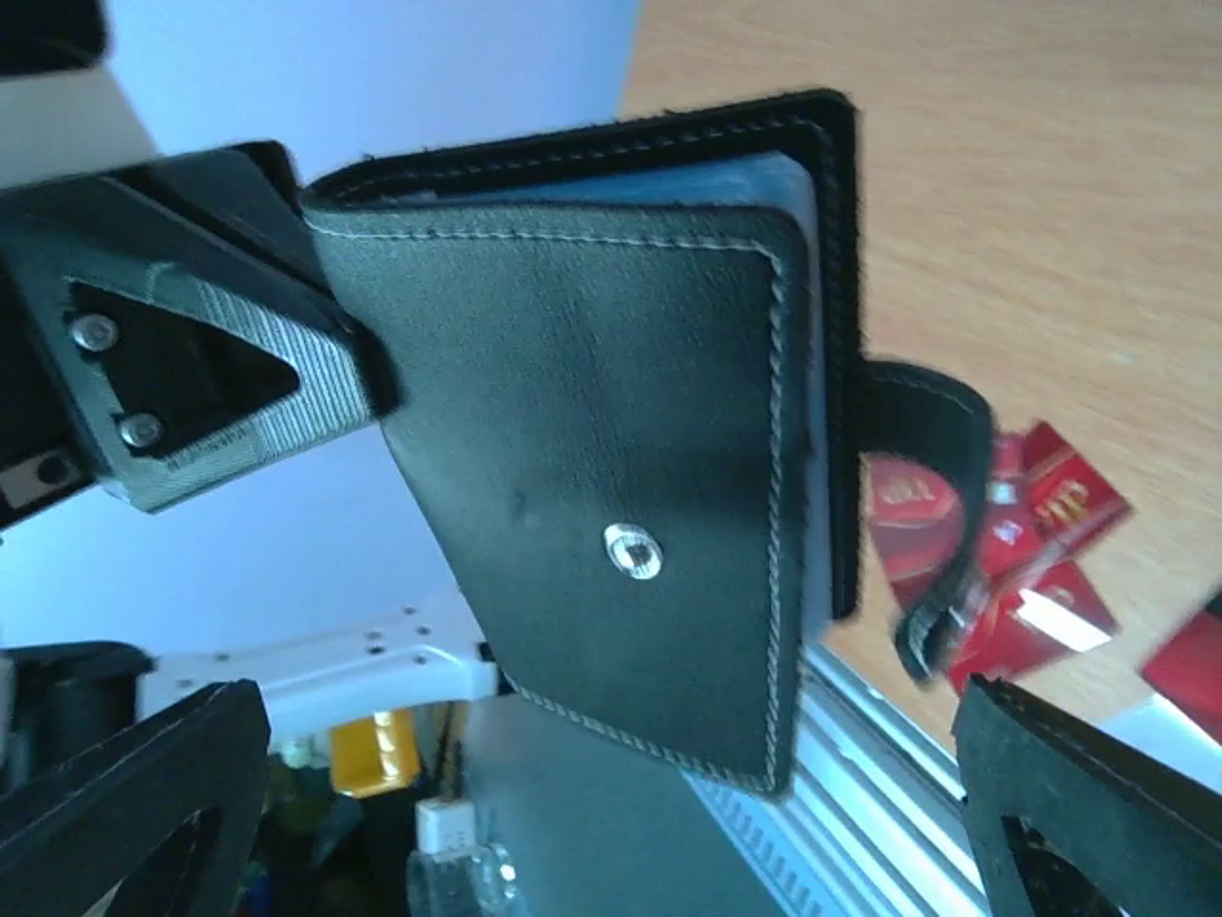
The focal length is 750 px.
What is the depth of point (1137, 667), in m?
0.293
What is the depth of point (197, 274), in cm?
12.9
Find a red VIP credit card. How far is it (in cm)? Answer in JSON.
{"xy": [1186, 669], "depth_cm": 27.8}
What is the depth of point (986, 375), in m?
0.347
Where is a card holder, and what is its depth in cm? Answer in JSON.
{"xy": [625, 373], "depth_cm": 9.9}
